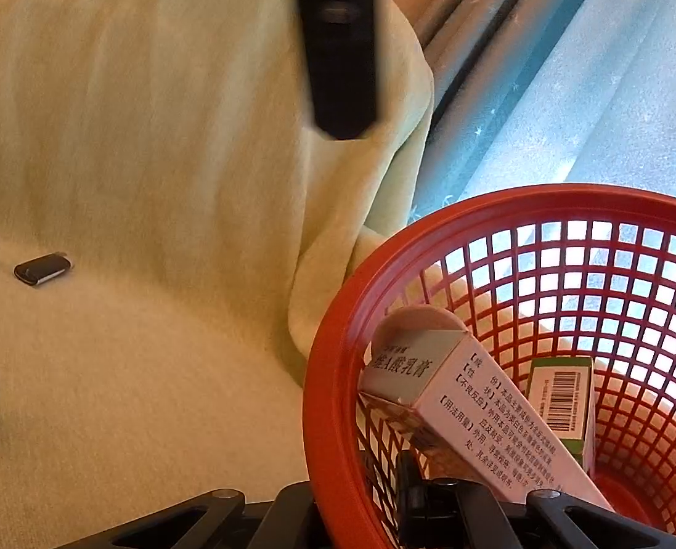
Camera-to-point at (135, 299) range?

405 millimetres

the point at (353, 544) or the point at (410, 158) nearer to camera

the point at (353, 544)

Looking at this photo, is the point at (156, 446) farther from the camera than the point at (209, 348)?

no

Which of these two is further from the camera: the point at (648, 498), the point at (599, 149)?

the point at (599, 149)

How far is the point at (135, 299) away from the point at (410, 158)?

330 millimetres

